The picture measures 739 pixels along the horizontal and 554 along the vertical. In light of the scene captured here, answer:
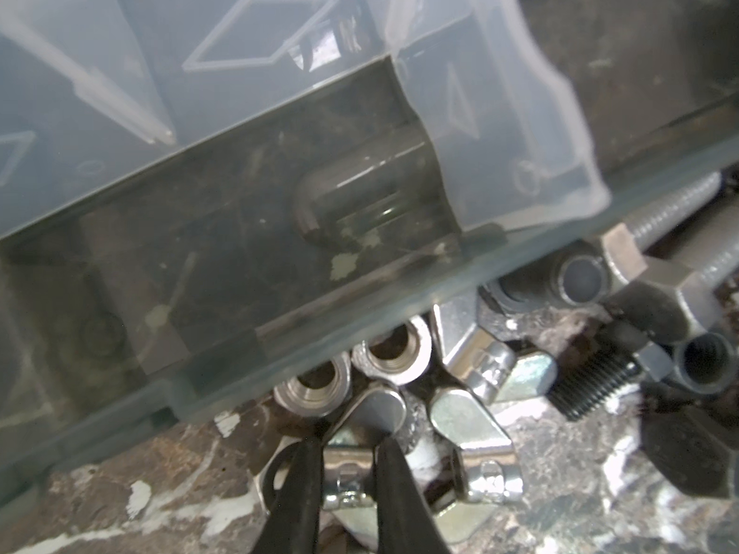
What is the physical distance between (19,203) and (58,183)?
12mm

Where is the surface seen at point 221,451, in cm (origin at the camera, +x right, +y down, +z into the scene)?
(-5.0, 5.5, 10.5)

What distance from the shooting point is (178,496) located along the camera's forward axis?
0.343 ft

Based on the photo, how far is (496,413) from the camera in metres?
0.113

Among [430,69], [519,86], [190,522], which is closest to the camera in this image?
[519,86]

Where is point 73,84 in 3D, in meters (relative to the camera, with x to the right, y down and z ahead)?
(-0.057, -0.035, 0.057)

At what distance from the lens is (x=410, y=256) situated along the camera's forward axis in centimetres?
10.7

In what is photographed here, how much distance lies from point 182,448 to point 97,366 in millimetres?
38

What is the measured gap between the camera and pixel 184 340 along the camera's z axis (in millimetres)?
102

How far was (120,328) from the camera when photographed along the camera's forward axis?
0.100 m

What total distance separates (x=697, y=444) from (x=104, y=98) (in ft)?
0.584

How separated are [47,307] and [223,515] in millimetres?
87

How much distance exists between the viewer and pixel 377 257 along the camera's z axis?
0.349 feet

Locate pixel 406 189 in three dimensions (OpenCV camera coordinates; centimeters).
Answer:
(1.2, -2.7, 10.6)

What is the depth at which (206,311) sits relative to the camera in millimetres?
102

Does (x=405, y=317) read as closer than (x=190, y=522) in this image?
Yes

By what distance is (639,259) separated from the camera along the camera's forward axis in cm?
9.0

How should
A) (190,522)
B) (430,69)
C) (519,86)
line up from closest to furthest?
(519,86) → (430,69) → (190,522)

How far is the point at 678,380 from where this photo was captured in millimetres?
105

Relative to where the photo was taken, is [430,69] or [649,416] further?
[649,416]

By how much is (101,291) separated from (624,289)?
165 mm

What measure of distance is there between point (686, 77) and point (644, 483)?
13.0 cm
